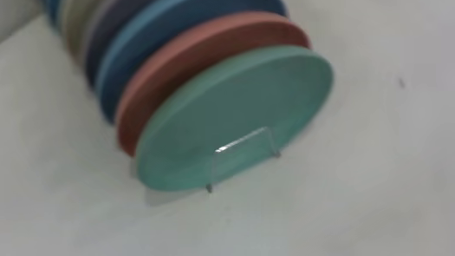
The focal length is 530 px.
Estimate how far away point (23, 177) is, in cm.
61.9
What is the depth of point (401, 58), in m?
0.59
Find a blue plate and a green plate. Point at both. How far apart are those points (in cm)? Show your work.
Blue plate: pixel (199, 2), depth ≈ 43.4 cm
Green plate: pixel (263, 93), depth ≈ 49.1 cm
Gap across the image ≈ 8.7 cm
Depth gap = 49.1 - 43.4 = 5.7 cm
Total distance = sqrt(gap across the image^2 + depth gap^2) = sqrt(8.7^2 + 5.7^2) = 10.4 cm
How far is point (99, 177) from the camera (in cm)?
60.8
